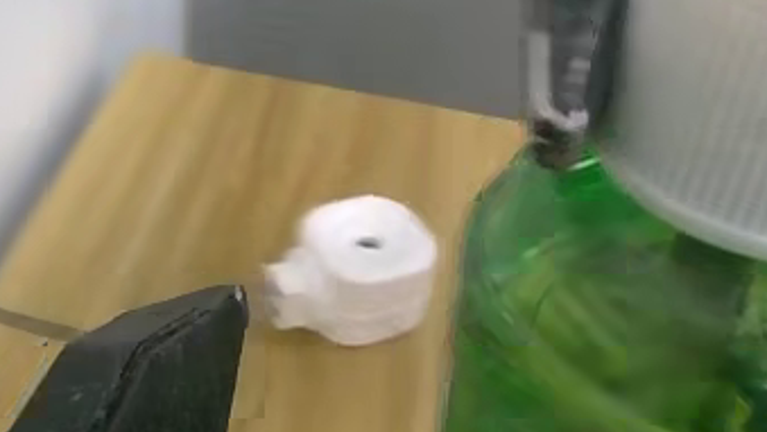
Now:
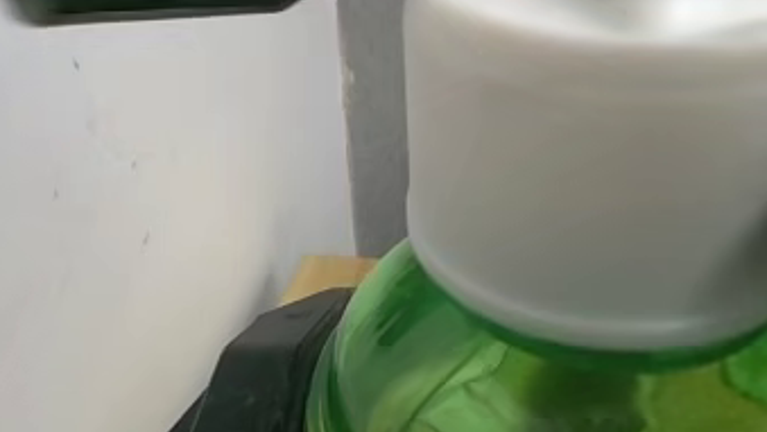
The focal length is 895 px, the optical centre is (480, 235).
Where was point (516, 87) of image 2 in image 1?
moved
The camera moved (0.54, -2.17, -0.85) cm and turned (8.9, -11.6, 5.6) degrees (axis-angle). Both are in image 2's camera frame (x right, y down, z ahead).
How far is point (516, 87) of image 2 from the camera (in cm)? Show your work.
Match in image 1: it moved, so can't triangulate
Depth ≈ 5.2 cm
